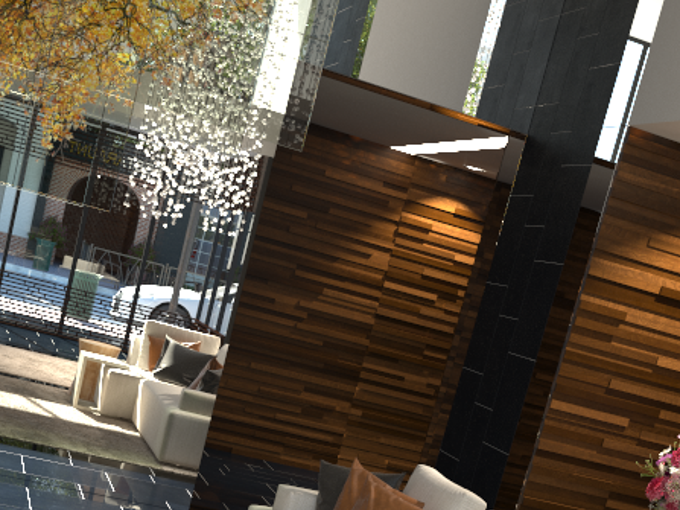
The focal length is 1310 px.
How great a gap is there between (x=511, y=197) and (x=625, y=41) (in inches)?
52.5

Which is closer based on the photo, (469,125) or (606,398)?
(606,398)

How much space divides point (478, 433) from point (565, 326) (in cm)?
107

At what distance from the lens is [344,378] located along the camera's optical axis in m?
11.4

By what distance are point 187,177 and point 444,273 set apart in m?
4.03

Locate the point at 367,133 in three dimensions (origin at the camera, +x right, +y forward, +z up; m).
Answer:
(0.22, 10.88, 0.93)

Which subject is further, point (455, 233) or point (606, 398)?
point (455, 233)

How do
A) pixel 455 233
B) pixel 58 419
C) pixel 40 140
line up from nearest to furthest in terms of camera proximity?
pixel 40 140 < pixel 58 419 < pixel 455 233

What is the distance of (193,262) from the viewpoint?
808cm

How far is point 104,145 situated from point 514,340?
263 cm

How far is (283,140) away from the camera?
7244mm

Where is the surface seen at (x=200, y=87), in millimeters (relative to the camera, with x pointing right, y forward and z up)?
(-717, 7119, 828)

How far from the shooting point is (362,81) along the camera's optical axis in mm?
8313

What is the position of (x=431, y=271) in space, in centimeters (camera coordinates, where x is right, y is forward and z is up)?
(79, 1154, -16)

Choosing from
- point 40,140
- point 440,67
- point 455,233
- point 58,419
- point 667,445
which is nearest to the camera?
point 40,140

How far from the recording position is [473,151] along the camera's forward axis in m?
10.2

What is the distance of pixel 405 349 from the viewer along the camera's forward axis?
1153 cm

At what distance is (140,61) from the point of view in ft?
23.1

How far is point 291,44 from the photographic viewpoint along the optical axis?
724 cm

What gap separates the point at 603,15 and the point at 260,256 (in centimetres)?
408

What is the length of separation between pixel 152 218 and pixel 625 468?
313 cm

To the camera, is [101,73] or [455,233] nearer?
[101,73]

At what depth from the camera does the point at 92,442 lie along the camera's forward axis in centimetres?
796
